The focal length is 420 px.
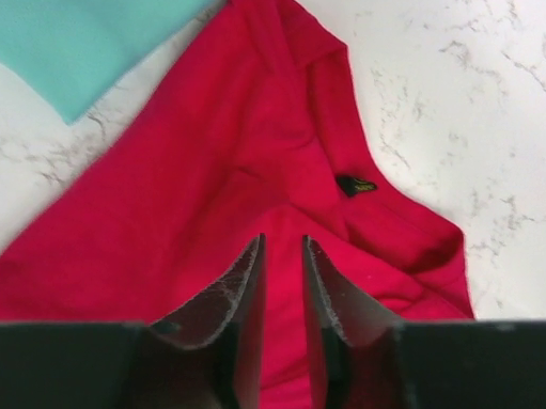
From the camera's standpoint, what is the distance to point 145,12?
17.7cm

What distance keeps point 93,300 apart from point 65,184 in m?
0.06

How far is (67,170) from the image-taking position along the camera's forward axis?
20.6 cm

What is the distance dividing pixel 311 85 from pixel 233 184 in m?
0.07

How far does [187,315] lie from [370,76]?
0.18 meters

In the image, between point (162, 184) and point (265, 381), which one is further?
point (265, 381)

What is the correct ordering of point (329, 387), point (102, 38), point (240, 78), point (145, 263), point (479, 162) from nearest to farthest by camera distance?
point (329, 387) < point (102, 38) < point (240, 78) < point (145, 263) < point (479, 162)

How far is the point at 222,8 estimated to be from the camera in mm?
192

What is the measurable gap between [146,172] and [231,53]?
70 millimetres

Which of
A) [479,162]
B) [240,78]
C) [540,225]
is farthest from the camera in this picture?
[540,225]

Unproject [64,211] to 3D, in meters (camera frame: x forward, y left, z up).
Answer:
(0.205, 0.101, -0.003)

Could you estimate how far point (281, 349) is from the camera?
0.835 ft

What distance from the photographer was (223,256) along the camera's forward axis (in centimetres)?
22.7

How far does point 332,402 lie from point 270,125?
16.3 cm

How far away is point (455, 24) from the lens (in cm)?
22.9

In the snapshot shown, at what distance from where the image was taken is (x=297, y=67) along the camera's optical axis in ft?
0.67

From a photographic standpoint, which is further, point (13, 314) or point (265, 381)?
point (265, 381)

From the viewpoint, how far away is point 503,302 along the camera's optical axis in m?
0.29

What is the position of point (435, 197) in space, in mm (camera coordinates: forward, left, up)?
(256, -101, 5)

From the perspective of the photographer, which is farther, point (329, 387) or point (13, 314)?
point (13, 314)

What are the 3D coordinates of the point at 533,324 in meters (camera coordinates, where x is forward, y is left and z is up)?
(0.034, -0.021, -0.010)

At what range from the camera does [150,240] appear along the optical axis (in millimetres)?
217
